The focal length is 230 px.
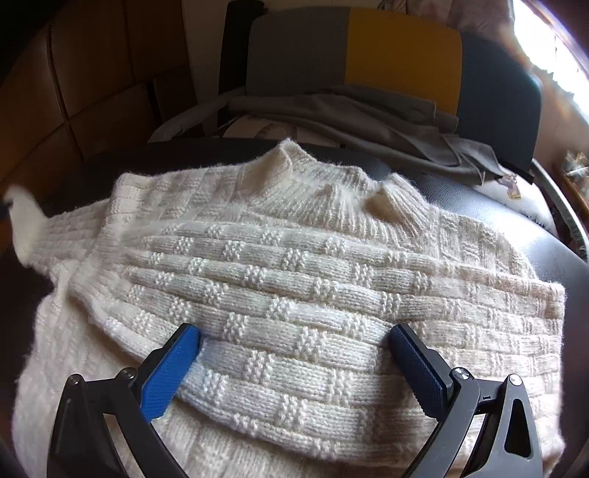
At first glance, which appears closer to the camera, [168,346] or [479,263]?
[168,346]

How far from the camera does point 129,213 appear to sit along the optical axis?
0.593 ft

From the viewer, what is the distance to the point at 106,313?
110mm

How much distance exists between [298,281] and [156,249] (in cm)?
10.6

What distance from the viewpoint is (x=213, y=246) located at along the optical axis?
135 millimetres

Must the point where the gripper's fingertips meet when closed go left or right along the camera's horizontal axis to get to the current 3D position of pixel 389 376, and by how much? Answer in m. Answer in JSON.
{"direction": "right", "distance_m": 0.045}

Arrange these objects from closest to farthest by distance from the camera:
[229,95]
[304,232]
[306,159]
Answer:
[304,232] → [306,159] → [229,95]

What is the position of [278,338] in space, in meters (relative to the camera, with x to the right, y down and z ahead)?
(-0.008, 0.039, 0.103)

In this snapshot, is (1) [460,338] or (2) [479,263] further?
(2) [479,263]

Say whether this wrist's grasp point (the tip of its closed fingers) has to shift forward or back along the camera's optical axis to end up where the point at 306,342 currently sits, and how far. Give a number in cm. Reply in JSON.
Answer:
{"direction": "back", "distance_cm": 2.8}

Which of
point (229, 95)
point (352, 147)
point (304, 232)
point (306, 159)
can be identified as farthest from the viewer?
point (229, 95)

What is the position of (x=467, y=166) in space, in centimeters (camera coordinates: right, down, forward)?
(39.5, -20.5, 37.2)

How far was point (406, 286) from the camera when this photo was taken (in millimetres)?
115

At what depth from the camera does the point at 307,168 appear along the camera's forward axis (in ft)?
0.613

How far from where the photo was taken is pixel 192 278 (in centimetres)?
12.5

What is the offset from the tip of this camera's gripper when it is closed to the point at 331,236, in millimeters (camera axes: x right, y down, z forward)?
(21, -49, 7)

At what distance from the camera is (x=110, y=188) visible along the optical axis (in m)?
0.274

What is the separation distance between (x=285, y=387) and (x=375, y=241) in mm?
100

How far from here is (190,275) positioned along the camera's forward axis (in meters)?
0.127

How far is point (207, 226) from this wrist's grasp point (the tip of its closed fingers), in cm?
8.5

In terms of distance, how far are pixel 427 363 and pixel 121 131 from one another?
1.187 meters

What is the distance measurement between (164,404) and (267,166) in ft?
0.593

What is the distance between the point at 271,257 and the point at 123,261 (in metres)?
0.124

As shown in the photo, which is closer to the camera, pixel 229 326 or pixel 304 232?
pixel 229 326

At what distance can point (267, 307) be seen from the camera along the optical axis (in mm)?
111

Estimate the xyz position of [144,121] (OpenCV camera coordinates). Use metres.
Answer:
(-0.714, -0.645, 0.759)

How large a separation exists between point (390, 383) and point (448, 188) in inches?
9.29
